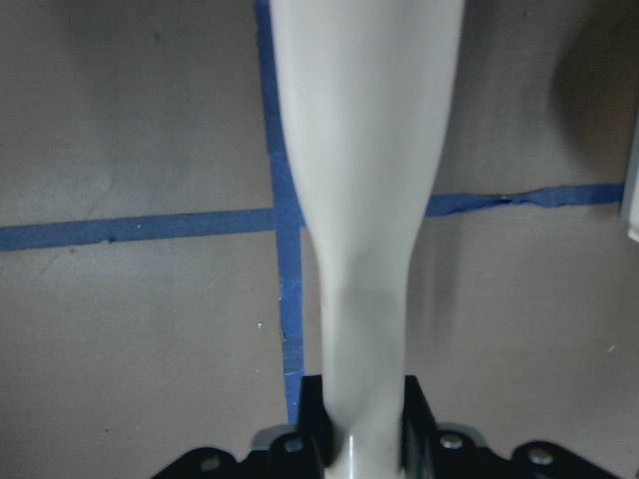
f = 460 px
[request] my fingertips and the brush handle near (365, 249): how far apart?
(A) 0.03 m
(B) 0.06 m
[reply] B
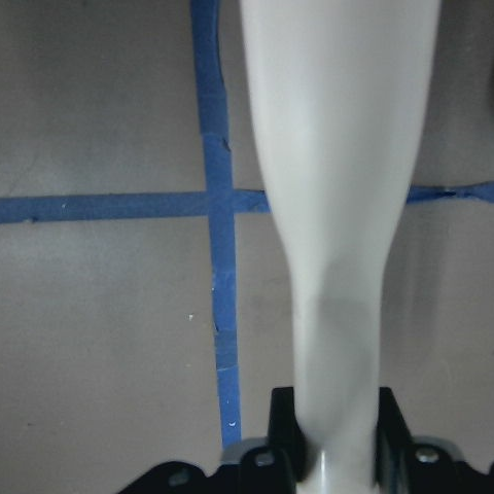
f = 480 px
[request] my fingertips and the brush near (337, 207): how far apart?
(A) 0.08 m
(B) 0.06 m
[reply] A
